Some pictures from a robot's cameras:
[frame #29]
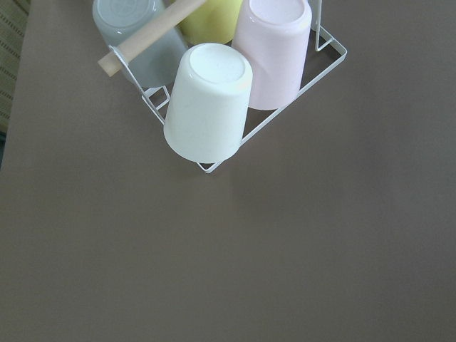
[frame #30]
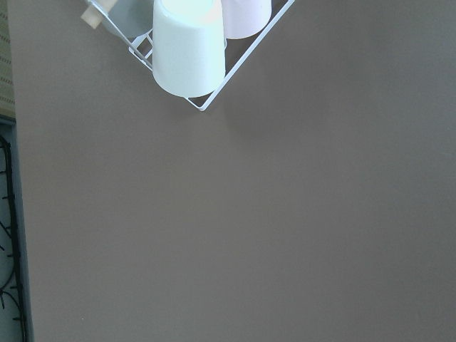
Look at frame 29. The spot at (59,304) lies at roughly 37.3 cm from the camera.
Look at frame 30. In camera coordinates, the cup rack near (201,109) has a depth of 42.6 cm.
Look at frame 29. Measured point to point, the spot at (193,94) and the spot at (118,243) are 22.5 cm apart.
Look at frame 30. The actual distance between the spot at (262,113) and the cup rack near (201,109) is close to 7.8 cm.
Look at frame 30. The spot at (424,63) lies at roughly 39.2 cm from the camera.
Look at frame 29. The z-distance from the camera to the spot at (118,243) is 38.5 cm.
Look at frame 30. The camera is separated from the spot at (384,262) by 38.5 cm.
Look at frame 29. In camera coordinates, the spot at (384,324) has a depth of 35.4 cm.
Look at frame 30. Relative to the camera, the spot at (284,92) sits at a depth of 41.5 cm.
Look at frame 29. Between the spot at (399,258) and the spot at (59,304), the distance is 38.3 cm.
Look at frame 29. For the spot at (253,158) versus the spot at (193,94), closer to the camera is the spot at (193,94).
